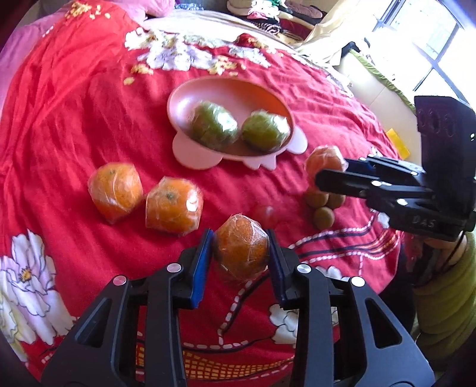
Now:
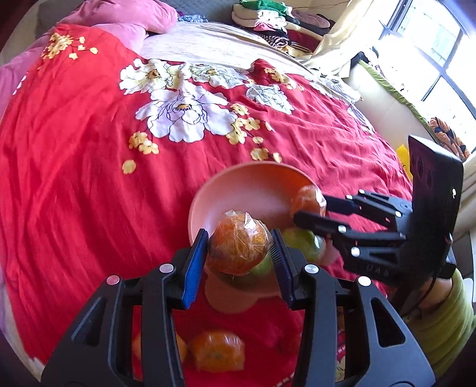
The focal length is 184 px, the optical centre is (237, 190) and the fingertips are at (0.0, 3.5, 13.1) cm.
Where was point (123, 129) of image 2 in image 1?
[126, 65]
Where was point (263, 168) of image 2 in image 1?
[234, 82]
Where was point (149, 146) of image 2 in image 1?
[146, 70]
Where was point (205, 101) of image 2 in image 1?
[193, 52]
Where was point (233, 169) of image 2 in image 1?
[208, 78]
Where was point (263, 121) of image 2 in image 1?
[239, 63]
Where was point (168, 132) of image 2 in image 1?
[162, 65]
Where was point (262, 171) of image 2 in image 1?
[233, 84]
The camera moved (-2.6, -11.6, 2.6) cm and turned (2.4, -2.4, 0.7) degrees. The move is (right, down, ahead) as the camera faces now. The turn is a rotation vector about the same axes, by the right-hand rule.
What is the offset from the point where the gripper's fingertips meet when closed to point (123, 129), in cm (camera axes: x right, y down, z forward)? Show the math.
Same point in image 1: (126, 65)
Lens distortion: too large to triangulate
Depth by eye ~ 19.7 cm
Right of the camera ~ -15.0 cm
Down from the camera ~ -7.9 cm
Offset = (right, down, depth) - fingertips = (-15.0, -7.9, 19.7) - (0.0, 3.5, 13.1) = (-15.0, -11.4, 6.6) cm
Between the fingers? no
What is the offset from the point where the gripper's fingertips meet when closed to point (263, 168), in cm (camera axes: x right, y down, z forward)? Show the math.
Same point in image 1: (234, 82)
Lens distortion: too large to triangulate
Depth by eye ~ 20.2 cm
Right of the camera = (x - centre x) * depth / focal length = (263 - 237) * 20.2 / 184 = 2.9 cm
Down from the camera = (y - centre y) * depth / focal length = (168 - 190) * 20.2 / 184 = -2.4 cm
Offset = (right, down, depth) - fingertips = (2.9, -2.4, 20.2) - (0.0, 3.5, 13.1) = (2.9, -5.9, 7.1) cm
Between the fingers? no
